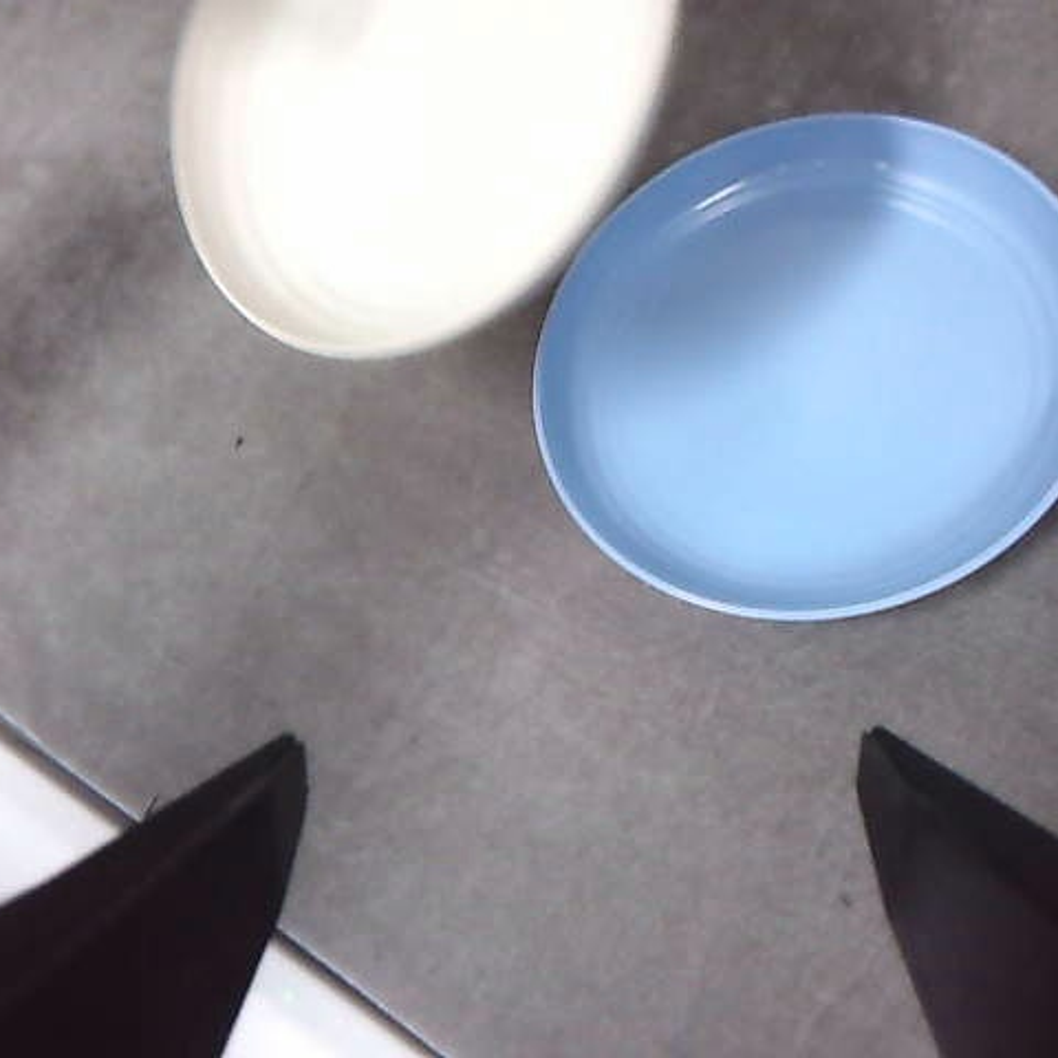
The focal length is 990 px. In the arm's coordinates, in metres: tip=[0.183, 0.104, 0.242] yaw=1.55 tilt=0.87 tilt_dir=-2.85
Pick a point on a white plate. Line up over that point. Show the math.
White plate: at (413, 166)
Where the gripper would land: (818, 908)
Offset right in the picture ≈ -0.107 m
Offset up in the picture ≈ 0.241 m
Picture right, in the arm's axes = (cos(yaw), sin(yaw)) = (cos(1.55), sin(1.55)) = (0.021, 1.000)
Picture up, in the arm's axes = (-sin(yaw), cos(yaw)) = (-1.000, 0.021)
Move = offset right * picture right + offset up * picture up = -0.107 * (0.021, 1.000) + 0.241 * (-1.000, 0.021) = (-0.243, -0.102) m
Target = tip + move = (0.183, 0.104) + (-0.243, -0.102) = (-0.060, 0.002) m
Distance to move = sqrt((-0.243)^2 + (-0.102)^2) = 0.264 m
Lined up to begin with (within 0.02 m)? 0.264 >= 0.02, so no
